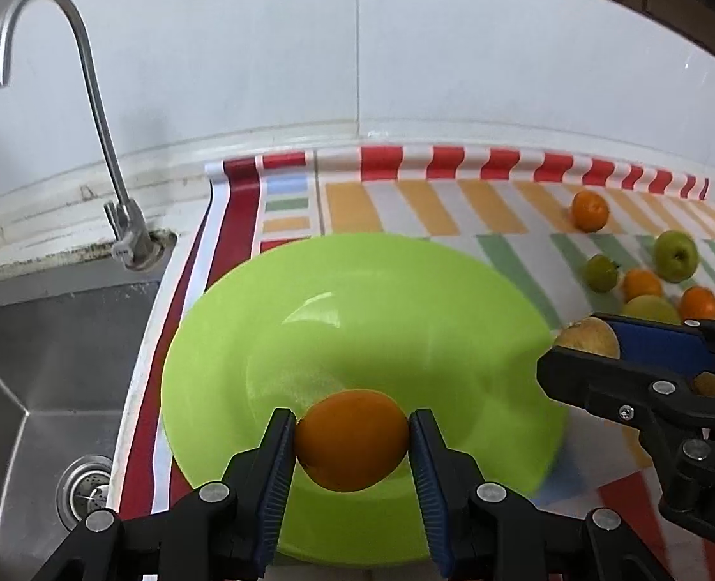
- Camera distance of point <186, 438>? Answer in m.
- 0.163 metres.
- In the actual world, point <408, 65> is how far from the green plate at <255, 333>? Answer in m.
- They're about 0.298 metres apart.
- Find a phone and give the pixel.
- This photo doesn't show any phone.
